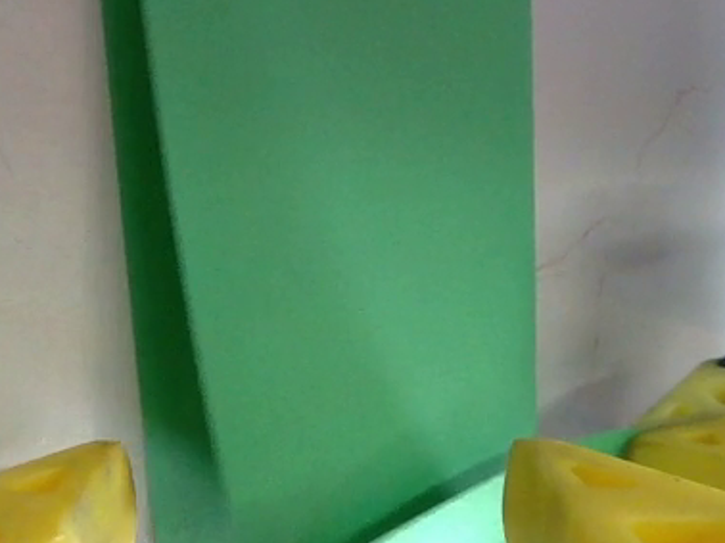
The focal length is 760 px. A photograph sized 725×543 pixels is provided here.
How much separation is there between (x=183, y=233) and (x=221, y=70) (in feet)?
0.081

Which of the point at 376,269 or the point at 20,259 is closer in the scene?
the point at 20,259

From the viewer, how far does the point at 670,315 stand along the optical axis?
253 mm

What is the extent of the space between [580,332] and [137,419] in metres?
0.134

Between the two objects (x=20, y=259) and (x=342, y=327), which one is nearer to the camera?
(x=20, y=259)

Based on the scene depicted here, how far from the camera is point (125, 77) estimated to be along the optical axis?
9.8 cm

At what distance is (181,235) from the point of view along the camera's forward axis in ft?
0.355

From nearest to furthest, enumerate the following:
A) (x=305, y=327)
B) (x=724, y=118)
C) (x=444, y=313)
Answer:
(x=305, y=327) → (x=444, y=313) → (x=724, y=118)

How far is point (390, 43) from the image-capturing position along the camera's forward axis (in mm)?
132

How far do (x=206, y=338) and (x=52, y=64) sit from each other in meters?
0.046

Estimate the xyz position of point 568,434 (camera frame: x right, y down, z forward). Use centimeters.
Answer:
(5.6, 4.5, 21.8)

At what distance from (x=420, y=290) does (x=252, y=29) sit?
0.212 feet

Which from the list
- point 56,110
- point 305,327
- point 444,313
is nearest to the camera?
point 56,110

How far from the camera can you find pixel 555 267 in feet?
0.632

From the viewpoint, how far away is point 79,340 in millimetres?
103

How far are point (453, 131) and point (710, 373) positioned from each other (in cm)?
8.3

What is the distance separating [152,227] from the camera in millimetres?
107

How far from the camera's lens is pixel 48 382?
101 millimetres

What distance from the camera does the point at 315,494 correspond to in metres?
0.133

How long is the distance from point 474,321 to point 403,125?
0.050 metres

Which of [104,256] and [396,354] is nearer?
[104,256]

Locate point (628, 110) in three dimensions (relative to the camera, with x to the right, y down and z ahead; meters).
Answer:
(0.071, -0.043, 0.203)

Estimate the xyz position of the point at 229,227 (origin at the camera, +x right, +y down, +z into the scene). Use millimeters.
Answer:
(-20, -7, 114)
